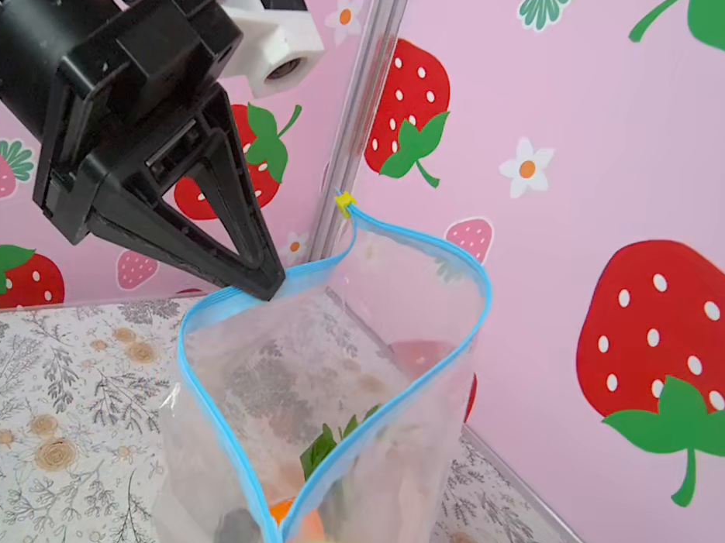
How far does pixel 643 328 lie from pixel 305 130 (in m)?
0.495

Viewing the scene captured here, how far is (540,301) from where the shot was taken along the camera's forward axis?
2.193 feet

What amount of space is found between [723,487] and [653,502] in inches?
2.31

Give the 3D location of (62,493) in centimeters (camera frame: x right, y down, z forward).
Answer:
(-26.9, 18.9, 41.2)

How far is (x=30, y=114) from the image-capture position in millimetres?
168

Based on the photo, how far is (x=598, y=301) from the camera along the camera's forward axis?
2.046 feet

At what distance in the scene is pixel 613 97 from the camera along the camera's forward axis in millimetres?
611

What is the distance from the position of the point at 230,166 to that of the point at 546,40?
1.795 feet

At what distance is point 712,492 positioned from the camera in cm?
55.2

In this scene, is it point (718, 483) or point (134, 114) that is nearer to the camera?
point (134, 114)

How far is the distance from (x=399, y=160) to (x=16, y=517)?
0.658 metres

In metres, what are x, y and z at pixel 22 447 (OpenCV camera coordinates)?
(-0.326, 0.160, 0.433)

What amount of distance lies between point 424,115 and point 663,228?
0.324m

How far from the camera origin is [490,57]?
709mm

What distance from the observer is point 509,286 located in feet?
2.292

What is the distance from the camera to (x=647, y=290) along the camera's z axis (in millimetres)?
592

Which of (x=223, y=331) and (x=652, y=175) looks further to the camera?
(x=652, y=175)

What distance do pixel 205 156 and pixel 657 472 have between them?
550mm

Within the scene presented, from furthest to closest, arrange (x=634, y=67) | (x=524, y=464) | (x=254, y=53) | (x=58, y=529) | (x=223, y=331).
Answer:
(x=524, y=464), (x=634, y=67), (x=58, y=529), (x=254, y=53), (x=223, y=331)

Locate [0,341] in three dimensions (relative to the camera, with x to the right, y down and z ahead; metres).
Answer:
(-0.433, 0.077, 0.538)

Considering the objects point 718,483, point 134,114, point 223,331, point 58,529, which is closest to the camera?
point 134,114

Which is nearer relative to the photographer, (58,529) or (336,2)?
(58,529)

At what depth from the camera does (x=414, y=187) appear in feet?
2.628
